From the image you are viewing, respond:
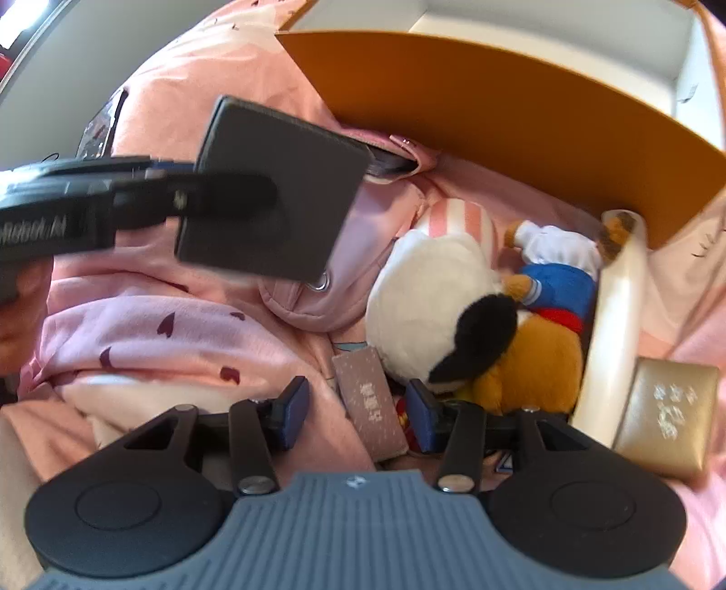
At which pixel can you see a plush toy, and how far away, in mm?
[453,308], 142 mm

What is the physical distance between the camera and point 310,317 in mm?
195

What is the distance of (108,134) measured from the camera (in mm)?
203

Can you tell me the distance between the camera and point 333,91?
23.7 cm

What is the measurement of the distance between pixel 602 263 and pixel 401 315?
0.408 ft

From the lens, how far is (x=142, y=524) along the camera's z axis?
4.0 centimetres

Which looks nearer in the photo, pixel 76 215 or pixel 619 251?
pixel 76 215

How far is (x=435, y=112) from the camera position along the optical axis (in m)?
0.199

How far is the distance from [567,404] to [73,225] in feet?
0.710

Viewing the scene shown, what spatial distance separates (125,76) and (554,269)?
1418 millimetres

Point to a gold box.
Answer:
(667, 417)

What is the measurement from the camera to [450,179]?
0.760 feet

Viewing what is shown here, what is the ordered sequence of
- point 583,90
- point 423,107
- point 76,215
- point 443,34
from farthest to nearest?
point 443,34 → point 423,107 → point 583,90 → point 76,215

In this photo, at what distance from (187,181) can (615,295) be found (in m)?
0.209

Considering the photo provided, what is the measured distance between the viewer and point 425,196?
223mm

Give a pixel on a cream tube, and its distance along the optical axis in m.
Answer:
(621, 317), 0.148 m

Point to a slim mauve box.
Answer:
[370,399]

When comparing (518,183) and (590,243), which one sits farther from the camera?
(518,183)

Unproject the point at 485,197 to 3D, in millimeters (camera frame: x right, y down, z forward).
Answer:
(89, -76, 219)

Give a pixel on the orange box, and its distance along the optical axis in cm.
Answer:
(499,118), 16.7 cm

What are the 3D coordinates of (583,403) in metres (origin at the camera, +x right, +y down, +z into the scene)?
(0.121, 0.052, 0.148)

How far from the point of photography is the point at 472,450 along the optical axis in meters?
0.068
